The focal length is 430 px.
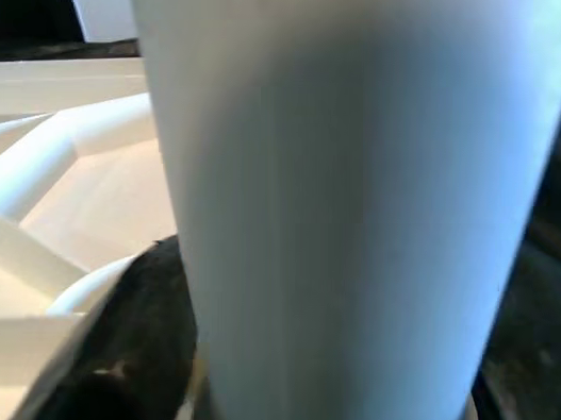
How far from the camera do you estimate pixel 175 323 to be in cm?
6.5

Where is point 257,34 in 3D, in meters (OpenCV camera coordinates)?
(-0.002, -0.018, 0.044)

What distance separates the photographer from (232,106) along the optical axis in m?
0.049

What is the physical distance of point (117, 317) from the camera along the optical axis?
0.201ft

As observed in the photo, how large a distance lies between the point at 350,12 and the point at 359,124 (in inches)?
0.44

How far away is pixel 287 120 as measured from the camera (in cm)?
4.7

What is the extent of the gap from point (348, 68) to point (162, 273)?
0.043 meters

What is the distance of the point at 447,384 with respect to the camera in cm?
5.5

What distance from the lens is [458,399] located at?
0.191ft

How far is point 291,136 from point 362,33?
13 mm

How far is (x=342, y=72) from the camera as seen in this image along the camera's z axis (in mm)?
43

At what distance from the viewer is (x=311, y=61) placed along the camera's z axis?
0.043 m

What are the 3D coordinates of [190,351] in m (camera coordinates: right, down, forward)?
(-0.014, 0.021, 0.065)

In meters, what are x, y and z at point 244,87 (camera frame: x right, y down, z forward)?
(-0.004, -0.014, 0.047)

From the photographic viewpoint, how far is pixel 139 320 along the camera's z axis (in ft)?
0.203
